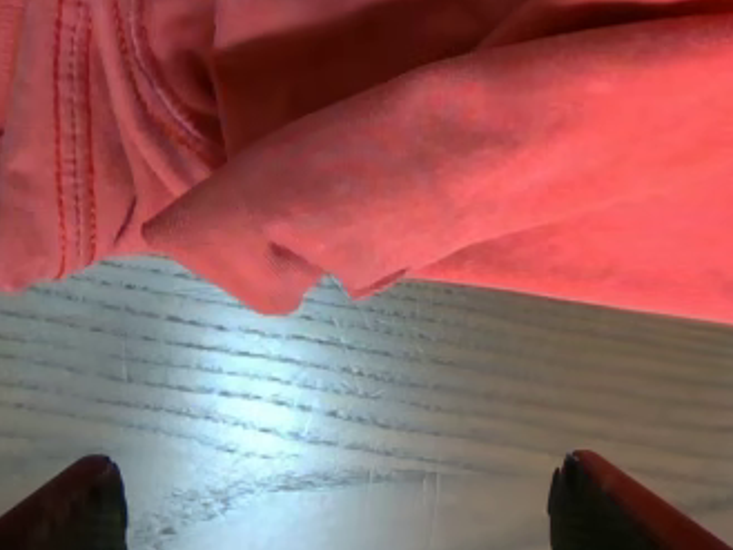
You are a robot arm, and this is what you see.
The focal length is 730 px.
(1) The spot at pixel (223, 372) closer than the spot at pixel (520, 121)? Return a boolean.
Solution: False
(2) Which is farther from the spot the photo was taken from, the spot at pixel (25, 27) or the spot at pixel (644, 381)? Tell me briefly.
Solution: I think the spot at pixel (644, 381).
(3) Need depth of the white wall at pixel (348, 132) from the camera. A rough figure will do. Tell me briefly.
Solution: I can't see the white wall here.
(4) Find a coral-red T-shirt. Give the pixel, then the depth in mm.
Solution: (558, 81), 141 mm
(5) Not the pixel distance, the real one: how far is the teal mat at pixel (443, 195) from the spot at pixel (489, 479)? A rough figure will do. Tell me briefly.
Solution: I don't see a teal mat.
